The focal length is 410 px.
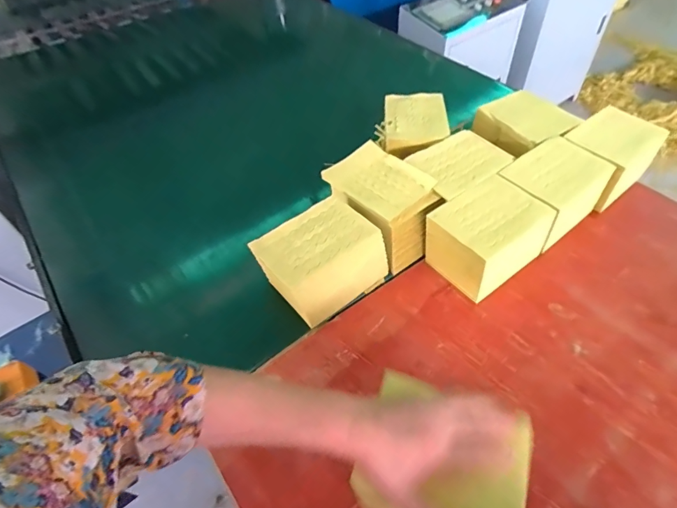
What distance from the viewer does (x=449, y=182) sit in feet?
2.172

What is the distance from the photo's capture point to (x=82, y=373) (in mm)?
318

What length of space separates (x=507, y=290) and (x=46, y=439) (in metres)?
0.596

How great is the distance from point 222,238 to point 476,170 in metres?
1.773

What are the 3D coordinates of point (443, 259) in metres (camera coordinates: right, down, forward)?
(0.163, 0.010, 0.625)

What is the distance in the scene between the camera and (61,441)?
0.265 metres

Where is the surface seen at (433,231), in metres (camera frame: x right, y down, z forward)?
(0.144, -0.032, 0.609)

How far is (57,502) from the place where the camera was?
0.242m

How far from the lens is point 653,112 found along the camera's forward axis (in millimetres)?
2176

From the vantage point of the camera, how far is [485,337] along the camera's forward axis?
0.587m

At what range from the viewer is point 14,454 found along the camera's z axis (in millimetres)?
240

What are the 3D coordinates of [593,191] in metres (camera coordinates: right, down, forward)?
(0.426, -0.104, 0.669)

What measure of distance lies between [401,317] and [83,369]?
423 millimetres

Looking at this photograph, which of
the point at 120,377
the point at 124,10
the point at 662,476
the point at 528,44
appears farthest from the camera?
the point at 528,44

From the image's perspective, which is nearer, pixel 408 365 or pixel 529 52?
pixel 408 365

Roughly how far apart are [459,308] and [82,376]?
1.624 ft

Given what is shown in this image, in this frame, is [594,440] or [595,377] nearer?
[594,440]

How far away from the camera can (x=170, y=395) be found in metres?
0.340

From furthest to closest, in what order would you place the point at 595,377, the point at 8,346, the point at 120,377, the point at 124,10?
the point at 124,10 > the point at 8,346 > the point at 595,377 > the point at 120,377

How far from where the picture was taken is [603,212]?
74.4cm

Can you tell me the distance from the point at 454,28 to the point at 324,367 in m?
1.581

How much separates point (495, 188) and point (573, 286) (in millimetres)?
199
